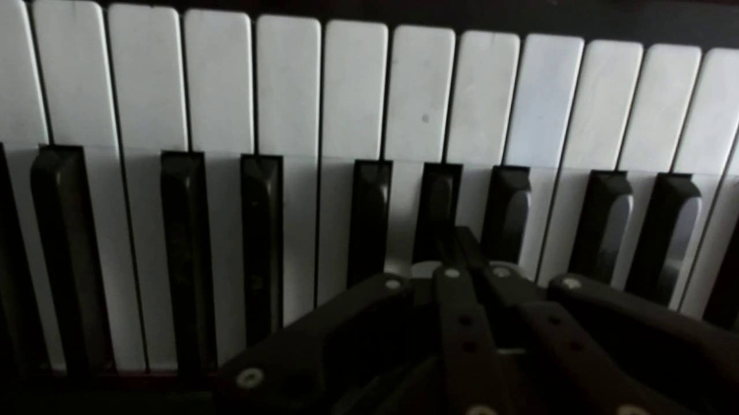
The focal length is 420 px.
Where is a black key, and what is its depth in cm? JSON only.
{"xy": [60, 189], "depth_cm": 14.7}
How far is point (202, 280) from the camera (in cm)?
16.7
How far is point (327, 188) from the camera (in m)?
0.163
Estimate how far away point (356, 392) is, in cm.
10.9
